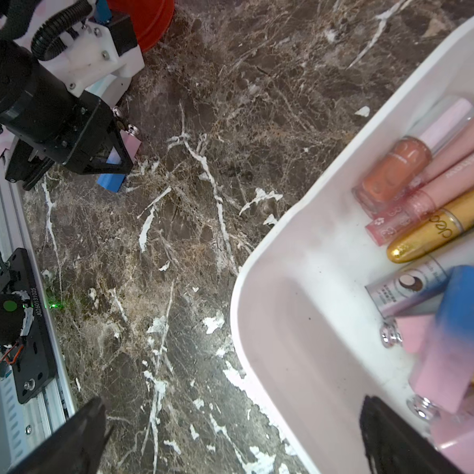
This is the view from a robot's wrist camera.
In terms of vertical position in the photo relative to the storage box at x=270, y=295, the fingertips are further down.
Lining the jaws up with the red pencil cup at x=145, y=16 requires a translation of 0.111 m left and 0.170 m up.
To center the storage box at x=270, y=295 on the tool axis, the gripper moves 0.027 m right and 0.035 m down.
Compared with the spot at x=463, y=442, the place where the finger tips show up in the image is higher.
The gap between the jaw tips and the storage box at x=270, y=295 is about 0.105 m.
